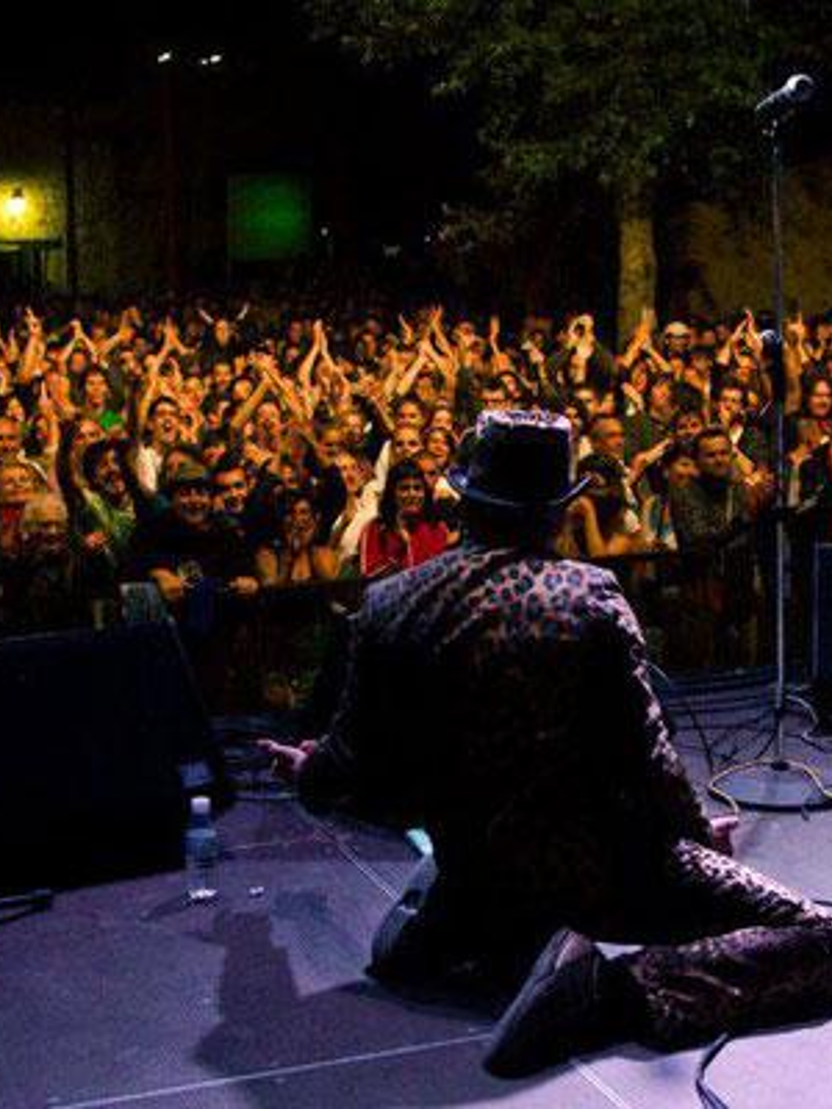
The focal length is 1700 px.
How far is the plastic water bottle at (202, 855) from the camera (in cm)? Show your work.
Opposite edges: (202, 794), (202, 903)
Actual span ~ 32.8 cm
Span in pixels = 903 - 794 = 109 px
Depth = focal length * actual span / span in pixels = 1700 * 32.8 / 109 = 511.6 cm
